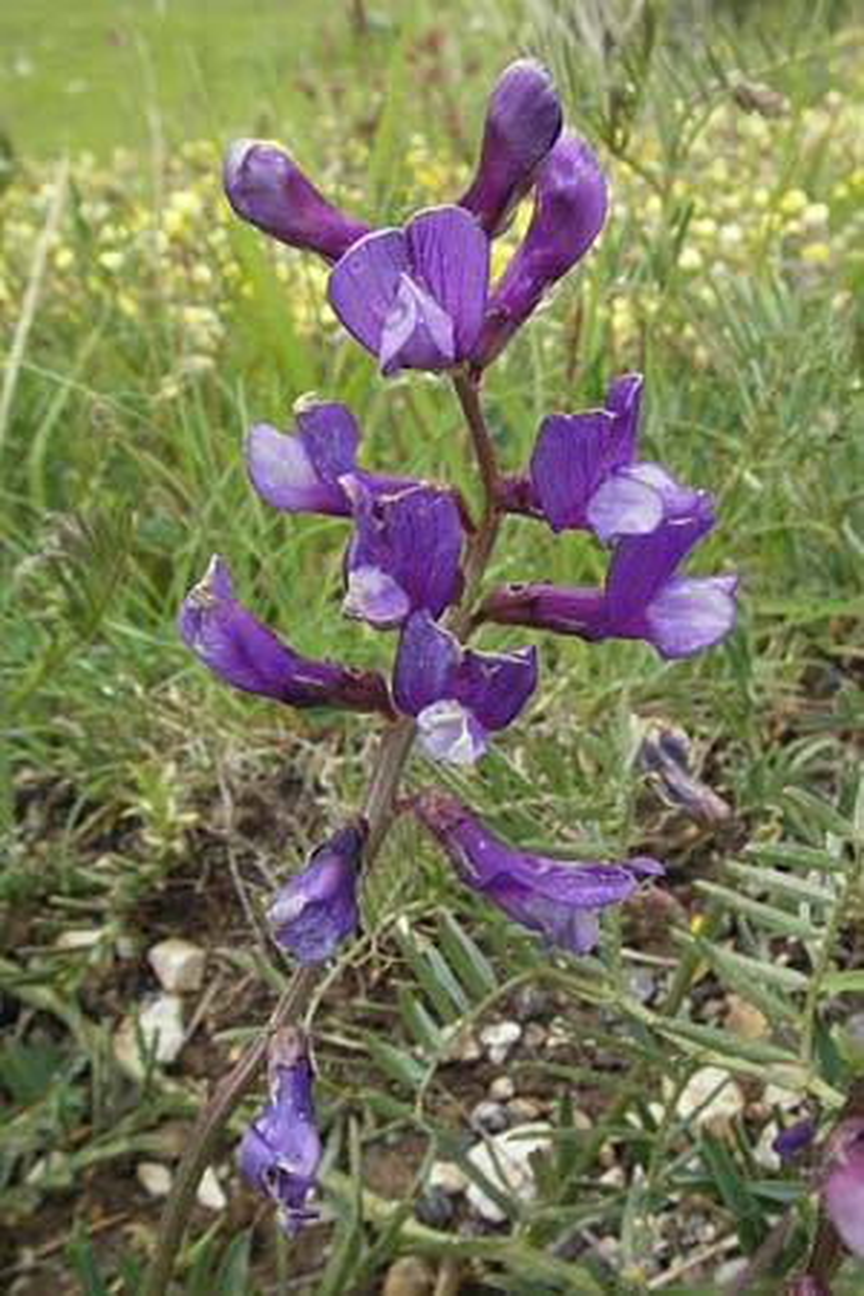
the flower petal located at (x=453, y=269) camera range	27.7 centimetres
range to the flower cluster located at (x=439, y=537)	27.9 centimetres
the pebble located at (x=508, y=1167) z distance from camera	38.9 centimetres
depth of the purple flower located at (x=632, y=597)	28.5 centimetres
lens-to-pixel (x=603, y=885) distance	28.3 centimetres
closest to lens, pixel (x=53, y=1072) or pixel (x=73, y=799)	Pixel (x=53, y=1072)
